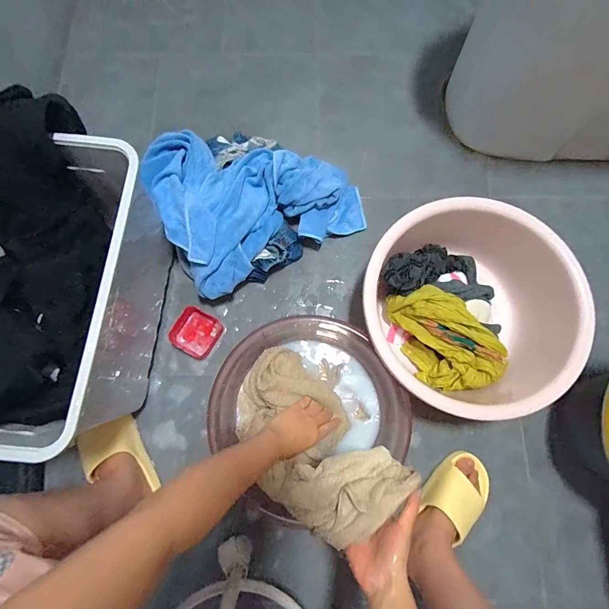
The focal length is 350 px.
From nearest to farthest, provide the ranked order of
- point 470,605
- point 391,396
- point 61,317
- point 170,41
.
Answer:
1. point 470,605
2. point 61,317
3. point 391,396
4. point 170,41

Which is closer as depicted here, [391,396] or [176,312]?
[391,396]

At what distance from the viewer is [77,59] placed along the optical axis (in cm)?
79.8

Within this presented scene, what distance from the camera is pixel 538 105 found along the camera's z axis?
71.8 centimetres

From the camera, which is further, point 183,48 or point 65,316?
point 183,48

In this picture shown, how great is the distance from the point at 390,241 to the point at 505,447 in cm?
46.2

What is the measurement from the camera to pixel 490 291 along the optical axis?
2.277ft

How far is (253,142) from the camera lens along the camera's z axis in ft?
2.507

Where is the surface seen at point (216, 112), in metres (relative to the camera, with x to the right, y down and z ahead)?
(-0.218, -0.473, 0.851)

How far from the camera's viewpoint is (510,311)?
0.698 meters

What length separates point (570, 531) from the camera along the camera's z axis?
0.644 metres

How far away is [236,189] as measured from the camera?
697mm

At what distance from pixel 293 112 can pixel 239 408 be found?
70.8 cm

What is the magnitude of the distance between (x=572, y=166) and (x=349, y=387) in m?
0.746

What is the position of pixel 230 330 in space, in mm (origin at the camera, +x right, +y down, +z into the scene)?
(-157, 55, 730)

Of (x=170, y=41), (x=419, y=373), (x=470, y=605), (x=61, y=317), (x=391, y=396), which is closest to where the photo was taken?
(x=470, y=605)

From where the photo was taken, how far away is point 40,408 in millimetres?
503

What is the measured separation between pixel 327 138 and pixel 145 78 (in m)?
0.464

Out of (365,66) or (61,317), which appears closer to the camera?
(61,317)

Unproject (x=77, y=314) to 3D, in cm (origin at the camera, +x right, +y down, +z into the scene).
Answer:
(-33.9, 1.5, 51.5)

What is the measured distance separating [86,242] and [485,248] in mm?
726

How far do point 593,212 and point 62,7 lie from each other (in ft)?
4.333

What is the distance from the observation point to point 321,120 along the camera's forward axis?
0.844 metres
